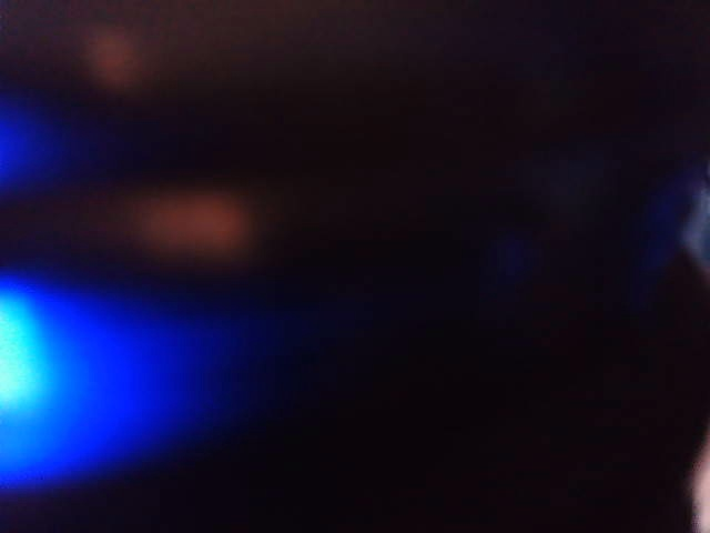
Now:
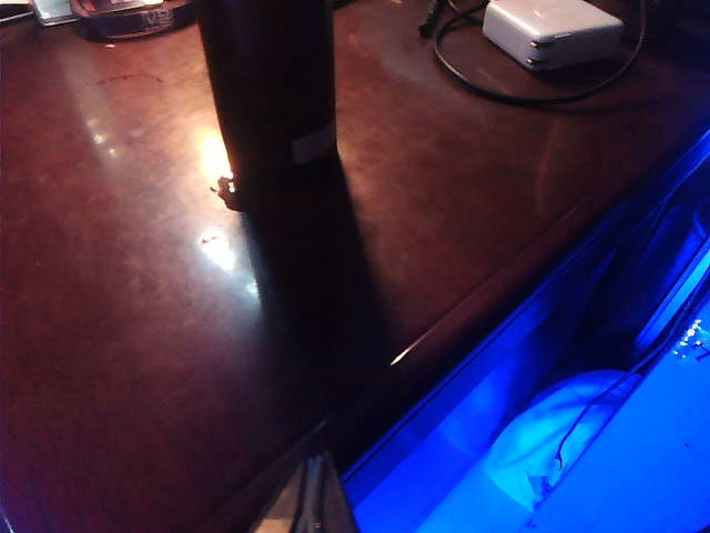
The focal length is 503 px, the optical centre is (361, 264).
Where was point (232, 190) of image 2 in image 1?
out of view
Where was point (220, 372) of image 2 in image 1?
out of view
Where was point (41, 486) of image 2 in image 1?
out of view
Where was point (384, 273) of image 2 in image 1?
out of view
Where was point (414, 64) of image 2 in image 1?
out of view
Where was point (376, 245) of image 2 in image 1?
out of view
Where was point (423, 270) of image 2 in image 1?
out of view
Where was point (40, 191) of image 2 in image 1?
out of view
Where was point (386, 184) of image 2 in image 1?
out of view
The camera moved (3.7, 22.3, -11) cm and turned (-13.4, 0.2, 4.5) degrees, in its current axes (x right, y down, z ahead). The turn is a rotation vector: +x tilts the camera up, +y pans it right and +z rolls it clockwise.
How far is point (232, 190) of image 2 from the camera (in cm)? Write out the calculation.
In image 1: out of view, so can't triangulate
Estimated depth ≈ 27.9 cm
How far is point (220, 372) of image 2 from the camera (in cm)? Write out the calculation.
In image 1: out of view, so can't triangulate
Estimated depth ≈ 19.8 cm
